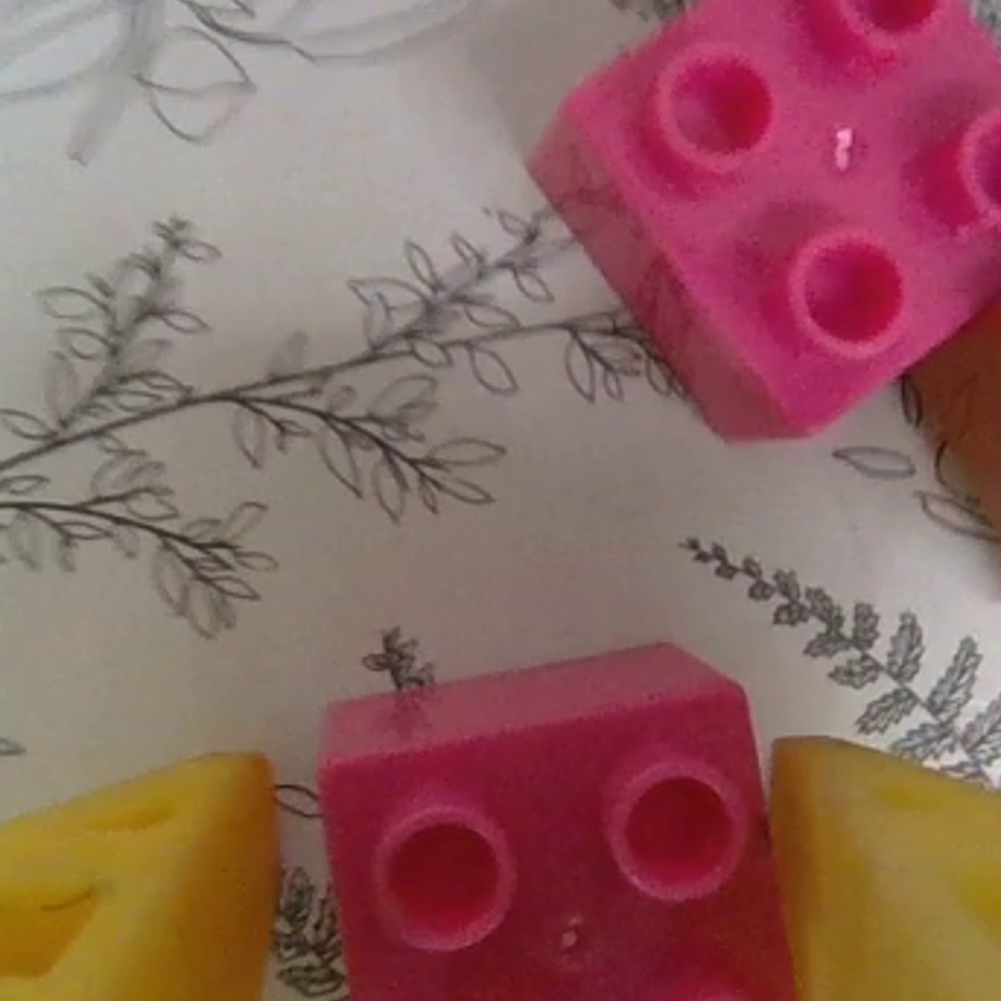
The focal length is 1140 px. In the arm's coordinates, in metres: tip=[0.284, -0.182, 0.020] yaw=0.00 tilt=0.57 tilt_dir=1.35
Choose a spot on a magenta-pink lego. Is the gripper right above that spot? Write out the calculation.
Magenta-pink lego: pixel (564, 882)
Where the gripper would land: (522, 803)
Gap right in the image ≈ 0.001 m
Gap up in the image ≈ -0.002 m
Image right, in the arm's axes = (cos(yaw), sin(yaw)) = (cos(0.00), sin(0.00)) = (1.000, 0.000)
Image up, in the arm's axes = (-sin(yaw), cos(yaw)) = (0.000, 1.000)
Move = gap right · image right + gap up · image up = 0.001 · (1.000, 0.000) + (-0.002) · (0.000, 1.000) = (0.001, -0.002) m
Target = tip + move = (0.284, -0.182) + (0.001, -0.002) = (0.285, -0.184) m
Distance to move = √(0.001² + (-0.002)²) = 0.002 m
Lined up (within 0.02 m)? 0.002 < 0.02, so yes
